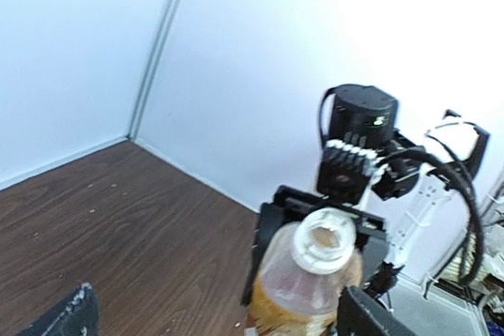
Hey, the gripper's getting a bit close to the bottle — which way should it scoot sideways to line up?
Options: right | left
right
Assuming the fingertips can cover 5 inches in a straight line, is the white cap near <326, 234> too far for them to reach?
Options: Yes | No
No
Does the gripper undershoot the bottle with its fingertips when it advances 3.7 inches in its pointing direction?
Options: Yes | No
No
